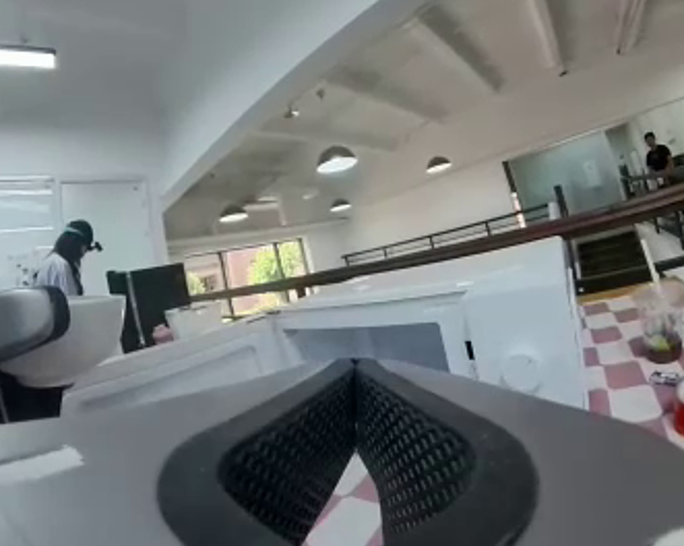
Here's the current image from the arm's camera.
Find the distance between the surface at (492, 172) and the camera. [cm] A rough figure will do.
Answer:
478cm
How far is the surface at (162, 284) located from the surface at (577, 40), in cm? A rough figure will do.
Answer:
609cm
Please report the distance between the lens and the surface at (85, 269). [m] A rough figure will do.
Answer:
2.77m
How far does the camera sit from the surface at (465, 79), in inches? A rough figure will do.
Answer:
169in
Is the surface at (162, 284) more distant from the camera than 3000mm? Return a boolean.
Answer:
false
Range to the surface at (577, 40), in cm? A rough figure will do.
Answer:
319cm
